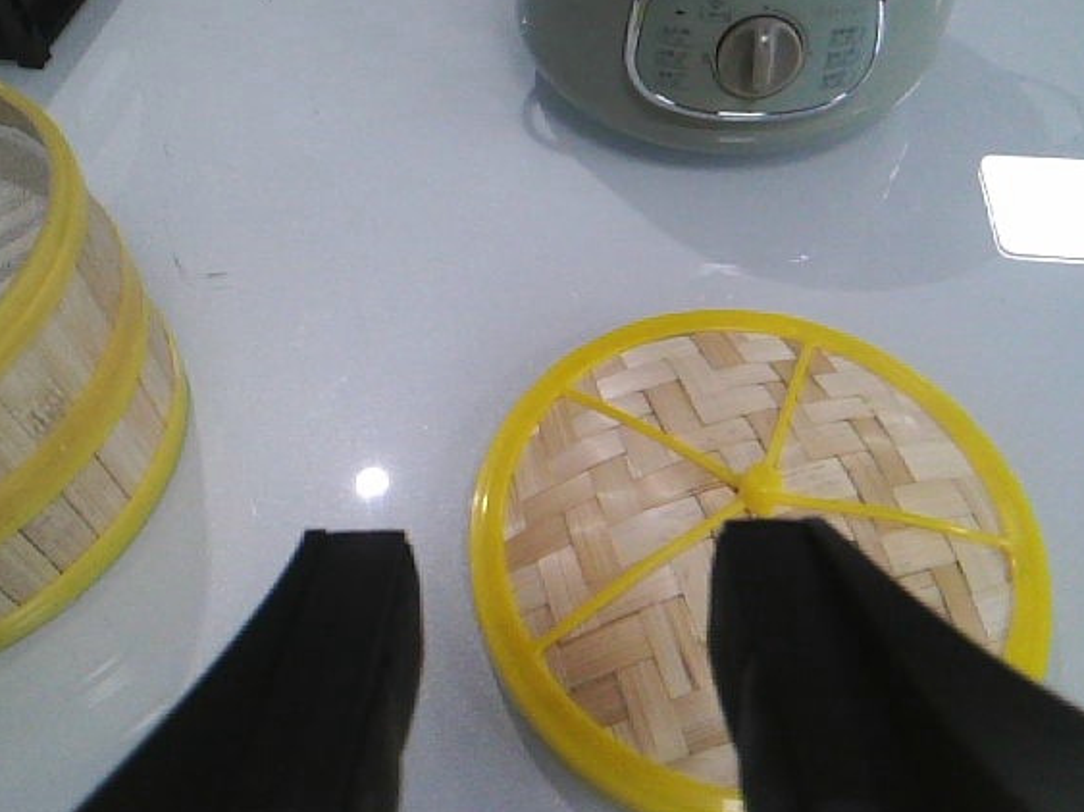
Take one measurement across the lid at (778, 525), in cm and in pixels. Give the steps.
Real span ≈ 21.7 cm
Edge pixels: (495, 663), (977, 430)
Span in the image = sqrt((977 - 495)^2 + (663 - 430)^2) = 535 px
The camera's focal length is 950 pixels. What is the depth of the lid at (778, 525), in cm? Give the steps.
Distance = focal length * real span / span in the image = 950 * 21.7 / 535 = 38.5 cm
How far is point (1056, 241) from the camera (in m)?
0.490
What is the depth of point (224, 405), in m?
0.432
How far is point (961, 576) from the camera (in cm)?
34.8
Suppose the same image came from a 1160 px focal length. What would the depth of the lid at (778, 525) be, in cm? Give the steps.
Distance = focal length * real span / span in the image = 1160 * 21.7 / 535 = 47.1 cm
